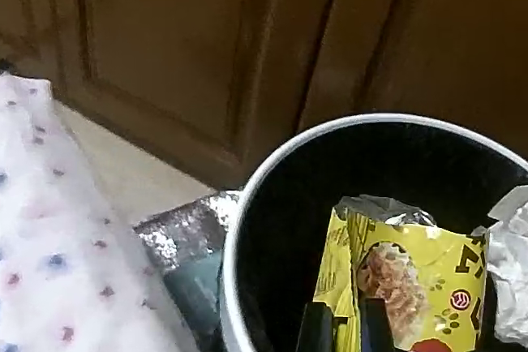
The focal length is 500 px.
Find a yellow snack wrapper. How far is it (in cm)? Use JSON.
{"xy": [427, 272], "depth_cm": 13.1}
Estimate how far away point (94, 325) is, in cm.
18.1
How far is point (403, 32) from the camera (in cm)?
51.2
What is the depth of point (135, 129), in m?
0.805
